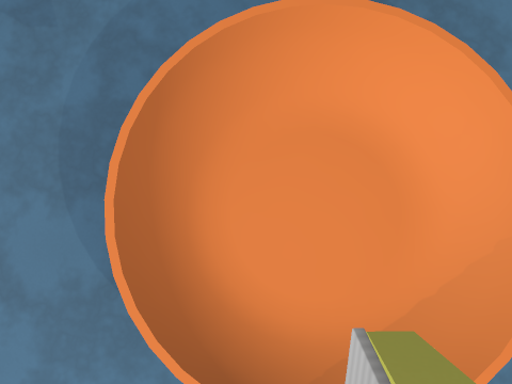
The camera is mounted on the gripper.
**vertical offset of the spot at (437, 126) from the tool axis in the end effector's frame? Report lengths in centimeters. Digits only. Use signs: + is up.**
0.5

**How far should I advance the hand so its fingertips are level with the bowl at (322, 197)? Report lengths in centimeters. Digits only.**
11.4

**Could you estimate how far the spot at (437, 126) is from the camera? Report lengths in centimeters. Digits only.**
20.6

**If I wanted my jaws lined up with the bowl, how far would I slide sideways? Report lengths in centimeters. Digits only. Use signs: + is right.**
6.1

**Left or right: where is the spot at (437, 126) relative to the jaws?**
right

